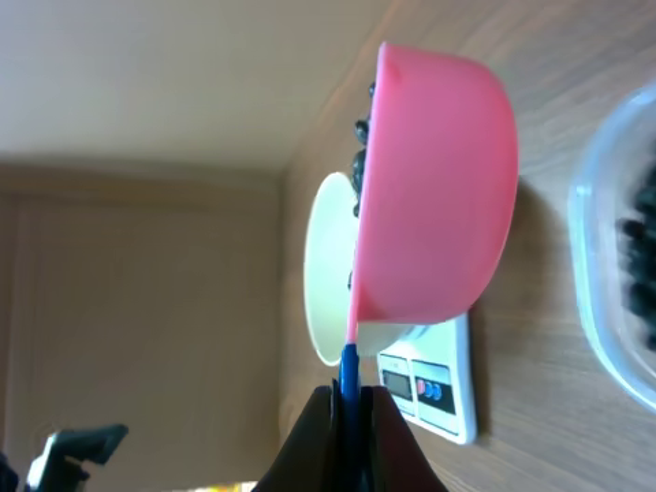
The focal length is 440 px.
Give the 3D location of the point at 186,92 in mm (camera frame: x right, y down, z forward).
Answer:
(-238, -260, 761)

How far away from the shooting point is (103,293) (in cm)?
104.9

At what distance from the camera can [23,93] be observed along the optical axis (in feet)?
2.496

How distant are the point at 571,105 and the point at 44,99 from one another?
0.830 m

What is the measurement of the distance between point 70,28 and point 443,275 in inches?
26.69

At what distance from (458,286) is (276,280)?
1.072 metres

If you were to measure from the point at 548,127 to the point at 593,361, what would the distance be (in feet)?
0.491

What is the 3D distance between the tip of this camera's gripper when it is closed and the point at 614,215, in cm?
13.7

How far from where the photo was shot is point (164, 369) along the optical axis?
1.059 m

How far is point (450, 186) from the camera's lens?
0.292ft

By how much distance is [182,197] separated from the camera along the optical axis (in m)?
1.129

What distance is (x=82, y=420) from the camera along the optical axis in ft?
3.305

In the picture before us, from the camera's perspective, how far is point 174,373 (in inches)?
41.87

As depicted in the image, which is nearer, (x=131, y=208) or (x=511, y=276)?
(x=511, y=276)

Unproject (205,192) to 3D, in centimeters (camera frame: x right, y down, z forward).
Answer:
(-30.8, -13.7, 114.5)

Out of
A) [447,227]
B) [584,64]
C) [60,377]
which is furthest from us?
[60,377]

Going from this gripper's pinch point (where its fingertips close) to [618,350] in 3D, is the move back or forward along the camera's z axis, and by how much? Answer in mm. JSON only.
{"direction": "forward", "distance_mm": 59}

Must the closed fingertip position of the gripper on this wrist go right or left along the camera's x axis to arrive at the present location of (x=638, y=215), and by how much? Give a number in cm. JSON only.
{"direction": "right", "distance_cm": 11.7}

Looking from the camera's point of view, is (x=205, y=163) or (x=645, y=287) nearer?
(x=645, y=287)

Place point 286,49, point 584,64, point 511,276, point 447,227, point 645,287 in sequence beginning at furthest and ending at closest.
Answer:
point 286,49, point 511,276, point 584,64, point 645,287, point 447,227

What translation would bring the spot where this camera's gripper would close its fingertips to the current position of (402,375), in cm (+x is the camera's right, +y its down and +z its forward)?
(6.8, 9.1, 33.5)

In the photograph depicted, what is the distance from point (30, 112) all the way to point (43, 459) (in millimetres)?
621

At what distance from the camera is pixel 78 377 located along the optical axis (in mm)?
1015

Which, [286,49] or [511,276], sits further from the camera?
[286,49]

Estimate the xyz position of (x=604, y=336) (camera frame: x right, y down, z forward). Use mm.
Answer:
(103, 34, 158)

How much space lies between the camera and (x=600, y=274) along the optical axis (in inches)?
6.49

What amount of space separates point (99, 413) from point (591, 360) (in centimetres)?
106.2
